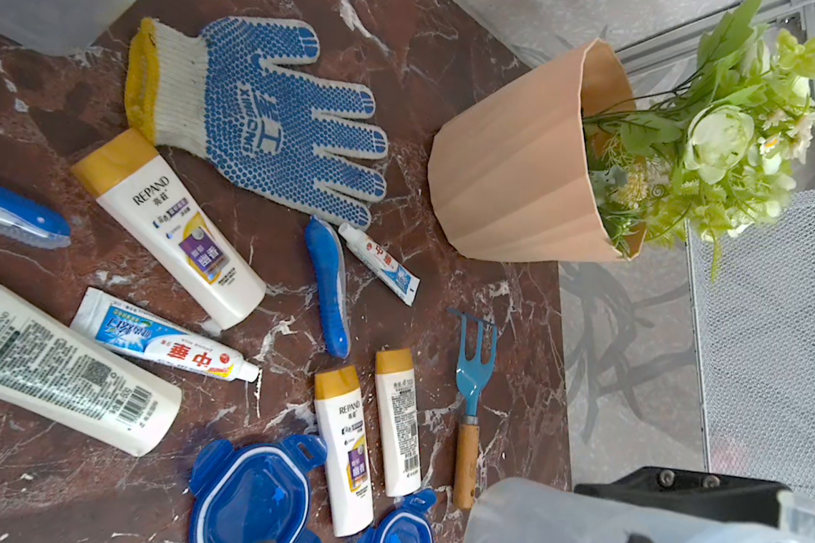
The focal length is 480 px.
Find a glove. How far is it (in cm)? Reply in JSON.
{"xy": [212, 97], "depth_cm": 32.7}
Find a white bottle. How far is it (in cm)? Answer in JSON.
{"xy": [335, 383], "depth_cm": 37.2}
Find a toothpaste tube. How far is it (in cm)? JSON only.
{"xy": [116, 323], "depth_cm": 27.3}
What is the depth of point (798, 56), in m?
0.33
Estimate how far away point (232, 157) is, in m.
0.33
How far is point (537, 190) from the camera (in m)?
0.43
